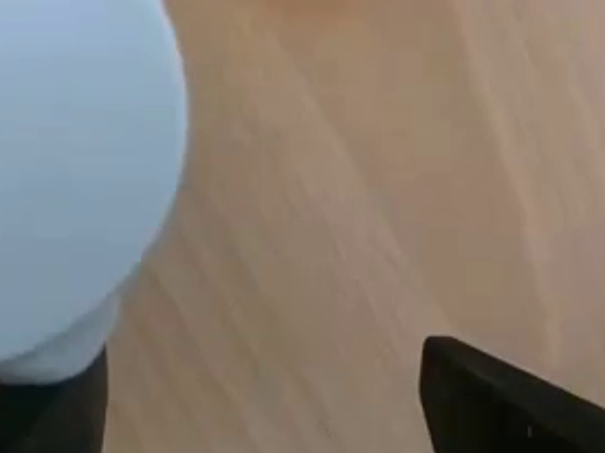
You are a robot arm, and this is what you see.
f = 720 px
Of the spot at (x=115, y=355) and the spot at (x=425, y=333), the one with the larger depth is the spot at (x=425, y=333).
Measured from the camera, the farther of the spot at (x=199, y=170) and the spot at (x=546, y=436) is the spot at (x=199, y=170).
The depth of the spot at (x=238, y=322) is 5.6 inches.
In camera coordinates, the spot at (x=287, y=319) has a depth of 5.7 inches.
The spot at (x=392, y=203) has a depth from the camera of 6.0 inches.
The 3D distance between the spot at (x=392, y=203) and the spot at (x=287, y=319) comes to 1.3 inches.
